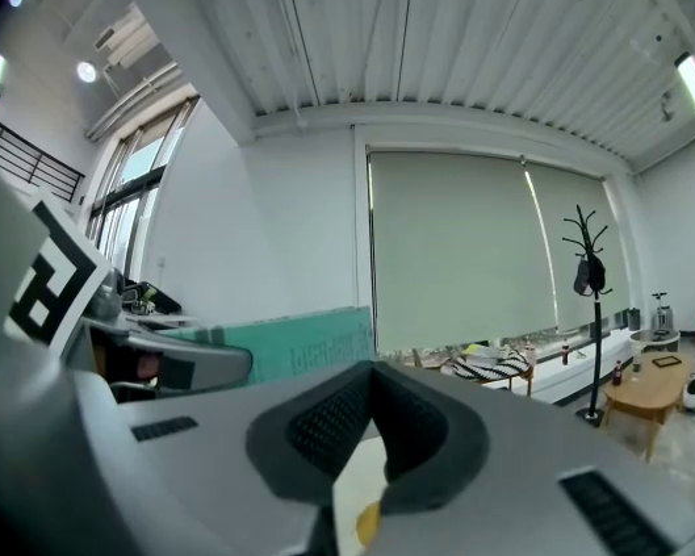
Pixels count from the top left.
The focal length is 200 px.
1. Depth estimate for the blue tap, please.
I can't find the blue tap in this picture.
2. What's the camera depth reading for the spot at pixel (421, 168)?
1.64 meters
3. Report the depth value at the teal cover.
0.18 meters
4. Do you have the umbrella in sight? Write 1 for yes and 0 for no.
0
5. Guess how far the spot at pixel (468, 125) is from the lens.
1.40 meters
